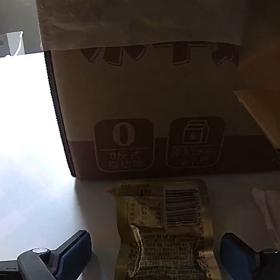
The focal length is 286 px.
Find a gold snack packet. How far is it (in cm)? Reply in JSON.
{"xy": [166, 244], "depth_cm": 15.6}
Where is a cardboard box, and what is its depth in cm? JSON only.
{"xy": [236, 73], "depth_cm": 14.2}
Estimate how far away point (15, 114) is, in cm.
25.8
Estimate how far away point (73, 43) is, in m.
0.12
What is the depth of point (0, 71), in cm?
33.2
